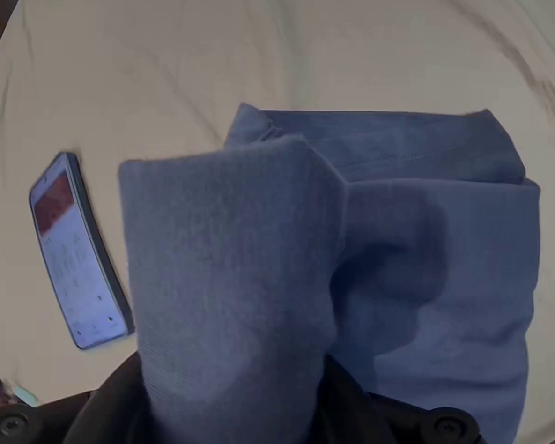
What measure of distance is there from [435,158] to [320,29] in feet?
0.32

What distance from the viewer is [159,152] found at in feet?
0.50

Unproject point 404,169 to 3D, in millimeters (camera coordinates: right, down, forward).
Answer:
(64, -25, 123)

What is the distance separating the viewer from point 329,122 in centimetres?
13.2

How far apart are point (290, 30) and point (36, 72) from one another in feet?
1.08

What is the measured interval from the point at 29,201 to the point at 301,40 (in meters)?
0.27

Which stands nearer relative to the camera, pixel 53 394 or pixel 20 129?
pixel 53 394

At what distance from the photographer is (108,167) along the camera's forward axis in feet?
0.54

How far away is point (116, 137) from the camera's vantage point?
0.16 m

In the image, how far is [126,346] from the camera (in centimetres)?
15.4

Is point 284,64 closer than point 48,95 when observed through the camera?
Yes

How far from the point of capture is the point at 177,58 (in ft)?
0.51

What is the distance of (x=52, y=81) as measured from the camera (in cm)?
19.2

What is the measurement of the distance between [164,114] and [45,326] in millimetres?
226

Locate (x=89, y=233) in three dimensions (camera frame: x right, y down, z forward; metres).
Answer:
(-0.135, 0.010, 0.160)

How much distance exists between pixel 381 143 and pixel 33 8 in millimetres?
652

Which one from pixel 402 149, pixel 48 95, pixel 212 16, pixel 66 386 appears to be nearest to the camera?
pixel 402 149

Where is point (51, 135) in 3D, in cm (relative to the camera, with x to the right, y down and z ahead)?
(-21.5, -8.3, 18.4)

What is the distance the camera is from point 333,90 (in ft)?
0.43

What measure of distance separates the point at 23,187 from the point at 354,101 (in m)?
0.32

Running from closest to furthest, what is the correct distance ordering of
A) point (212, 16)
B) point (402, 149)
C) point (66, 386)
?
point (402, 149) < point (212, 16) < point (66, 386)

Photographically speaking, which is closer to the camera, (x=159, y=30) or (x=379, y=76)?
(x=379, y=76)

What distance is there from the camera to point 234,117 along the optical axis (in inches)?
5.63
